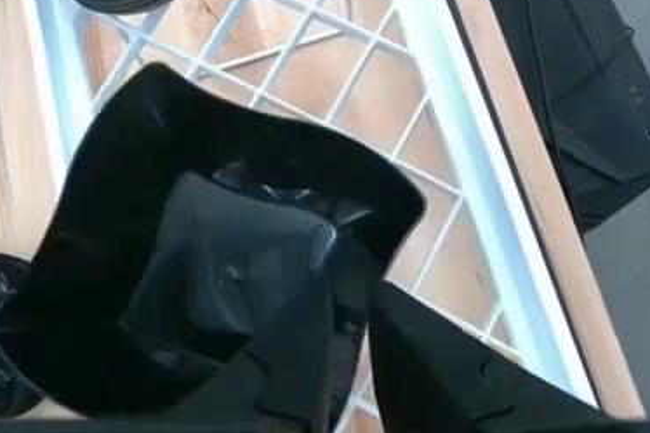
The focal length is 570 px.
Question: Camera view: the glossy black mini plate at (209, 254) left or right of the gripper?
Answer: left

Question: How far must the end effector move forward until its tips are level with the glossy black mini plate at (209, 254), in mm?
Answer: 40 millimetres

